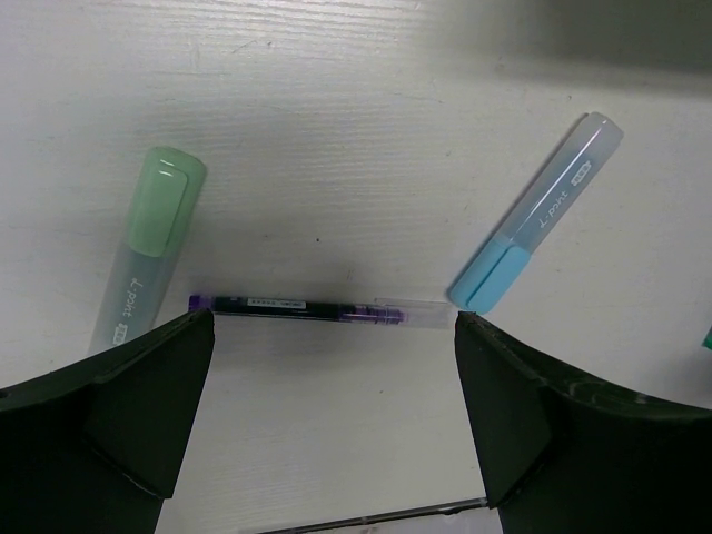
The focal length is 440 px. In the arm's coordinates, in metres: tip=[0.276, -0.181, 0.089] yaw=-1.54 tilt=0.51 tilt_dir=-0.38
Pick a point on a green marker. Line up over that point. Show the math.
Green marker: at (156, 223)
Spot straight below the gripper: (304, 243)
Offset right in the picture ≈ -0.064 m
Offset up in the picture ≈ 0.019 m
Picture right, in the arm's axes = (cos(yaw), sin(yaw)) = (cos(-1.54), sin(-1.54)) = (0.031, -1.000)
Picture up, in the arm's axes = (-sin(yaw), cos(yaw)) = (1.000, 0.031)
Move = offset right × picture right + offset up × picture up = -0.064 × (0.031, -1.000) + 0.019 × (1.000, 0.031) = (0.017, 0.065) m
Target = tip + move = (0.276, -0.181) + (0.017, 0.065) = (0.293, -0.116) m
Distance to move = √(0.017² + 0.065²) = 0.067 m
Lined up already (within 0.02 m)? 0.067 ≥ 0.02, so no
